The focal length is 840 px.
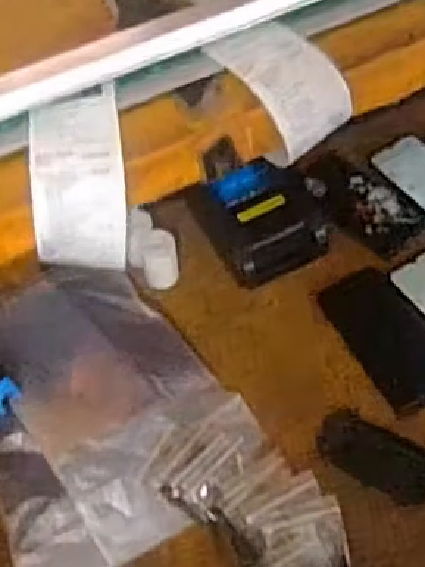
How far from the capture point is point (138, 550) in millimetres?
776

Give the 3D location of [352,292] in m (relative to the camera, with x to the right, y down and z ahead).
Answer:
(0.153, 0.009, 0.913)

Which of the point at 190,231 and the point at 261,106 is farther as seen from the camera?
the point at 190,231

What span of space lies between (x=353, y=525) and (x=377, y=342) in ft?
0.65

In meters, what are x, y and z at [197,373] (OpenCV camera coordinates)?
(-0.014, 0.090, 0.853)

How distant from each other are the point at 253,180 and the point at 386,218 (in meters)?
0.16

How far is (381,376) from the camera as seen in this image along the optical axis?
0.87 meters

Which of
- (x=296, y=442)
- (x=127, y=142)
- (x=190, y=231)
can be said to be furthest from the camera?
(x=190, y=231)

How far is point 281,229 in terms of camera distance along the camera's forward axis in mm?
933

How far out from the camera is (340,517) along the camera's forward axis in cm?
74.2

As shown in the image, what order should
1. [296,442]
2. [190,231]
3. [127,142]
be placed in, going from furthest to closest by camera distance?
1. [190,231]
2. [296,442]
3. [127,142]

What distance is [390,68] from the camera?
571 mm

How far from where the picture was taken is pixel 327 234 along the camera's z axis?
0.93 meters

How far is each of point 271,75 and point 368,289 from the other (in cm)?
41.5

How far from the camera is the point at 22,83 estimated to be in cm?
54.3

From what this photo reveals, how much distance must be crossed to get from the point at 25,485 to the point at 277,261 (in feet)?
1.14

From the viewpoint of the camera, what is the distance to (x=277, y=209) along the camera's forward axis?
93.5 cm

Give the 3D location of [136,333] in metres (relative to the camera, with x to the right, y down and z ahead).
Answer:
(-0.079, 0.051, 0.873)

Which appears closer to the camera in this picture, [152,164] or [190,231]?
[152,164]

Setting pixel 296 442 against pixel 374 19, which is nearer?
pixel 374 19

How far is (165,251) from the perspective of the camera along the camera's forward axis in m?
0.91

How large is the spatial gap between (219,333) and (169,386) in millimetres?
97

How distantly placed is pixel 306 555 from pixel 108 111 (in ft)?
1.40
